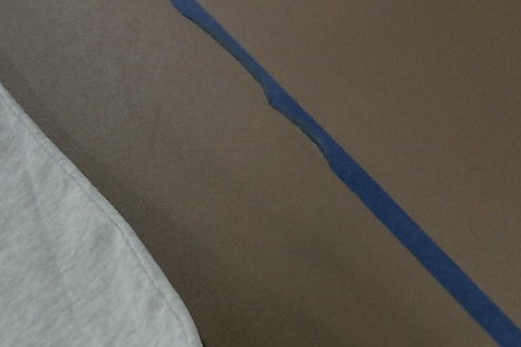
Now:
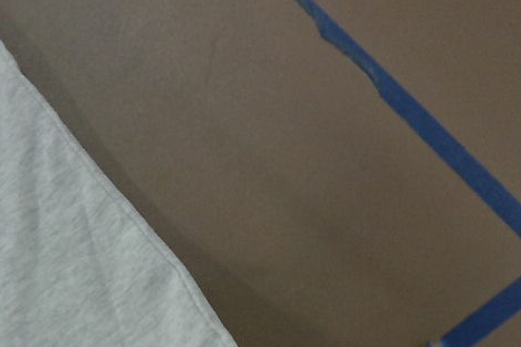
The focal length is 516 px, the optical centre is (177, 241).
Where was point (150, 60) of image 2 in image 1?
[88, 124]
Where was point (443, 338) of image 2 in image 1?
out of view
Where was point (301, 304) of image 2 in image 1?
out of view
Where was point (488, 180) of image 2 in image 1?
[444, 261]
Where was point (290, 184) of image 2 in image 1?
[237, 262]
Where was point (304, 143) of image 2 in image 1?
[251, 217]
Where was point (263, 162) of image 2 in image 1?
[208, 237]
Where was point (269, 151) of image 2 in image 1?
[214, 225]
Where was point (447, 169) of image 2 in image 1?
[402, 248]
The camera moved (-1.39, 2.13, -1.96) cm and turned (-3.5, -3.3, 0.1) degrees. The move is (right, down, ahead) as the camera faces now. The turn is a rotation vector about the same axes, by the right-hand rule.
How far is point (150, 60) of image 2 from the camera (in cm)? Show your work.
In image 1: (88, 124)
Lens distortion: small
With the camera's turn undone = (88, 124) rotated by (3.5, 3.3, -0.1) degrees = (117, 92)
Parallax in x = 117 - 150 = -33 px
Pixels from centre = 117 - 177 = -60 px
Depth = (focal length × move right - pixels from centre × move ahead) / parallax = (516 × (-1.39) - (-60) × (-1.96)) / (-33) = (-717.24 - 117.6) / (-33) = -834.84 / (-33) = 25.3 cm
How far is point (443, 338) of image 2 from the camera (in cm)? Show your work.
In image 1: out of view, so can't triangulate
Depth by eye ≈ 21.1 cm
